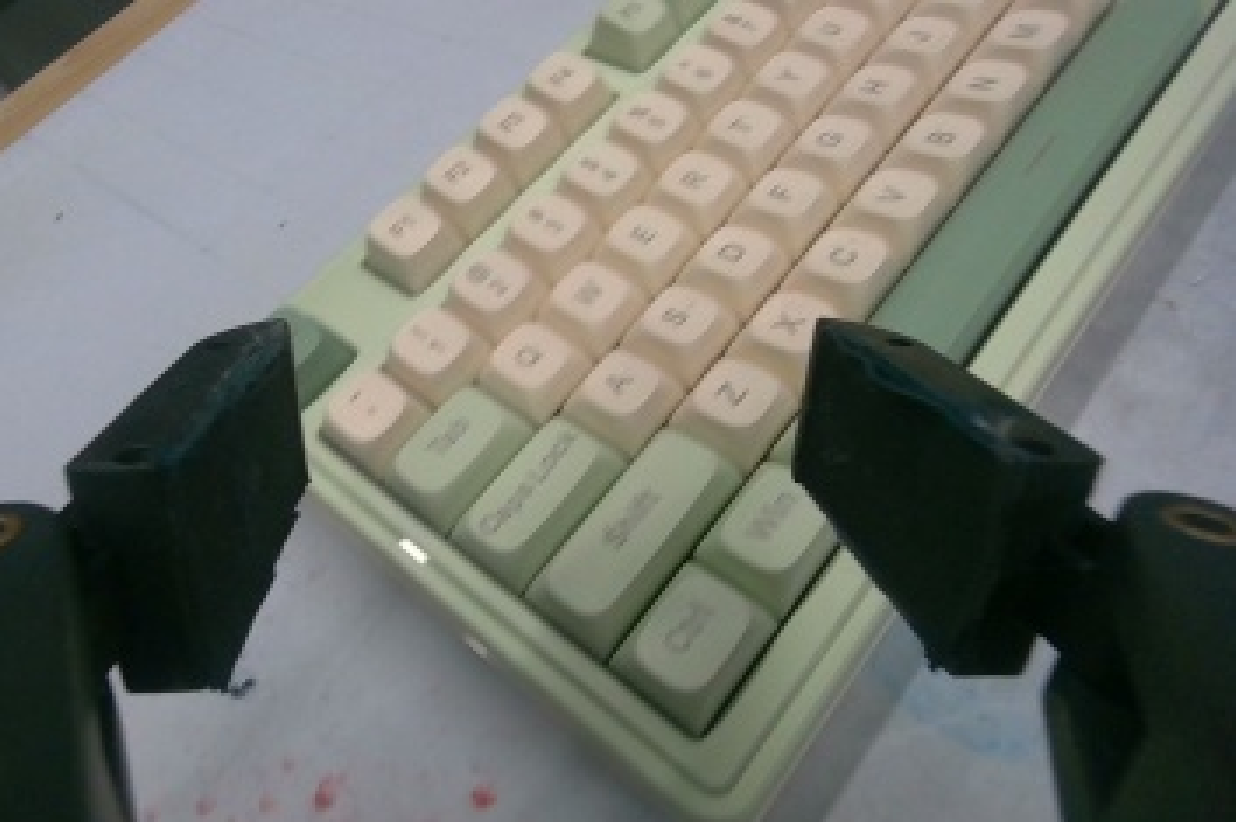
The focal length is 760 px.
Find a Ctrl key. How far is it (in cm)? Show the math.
Position in the image: (684, 655)
Opposite edges: (655, 700), (734, 589)
Span in pixels = √((734 − 655)² + (700 − 589)²) = 136 px
True span ≈ 2.1 cm
Distance from the camera = focal length × true span ÷ span in pixels = 760 × 2.1 ÷ 136 = 11.7 cm
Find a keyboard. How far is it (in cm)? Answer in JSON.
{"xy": [761, 166], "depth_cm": 16.8}
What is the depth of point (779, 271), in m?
0.153
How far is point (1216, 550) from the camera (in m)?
0.067
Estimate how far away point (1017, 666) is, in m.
0.080
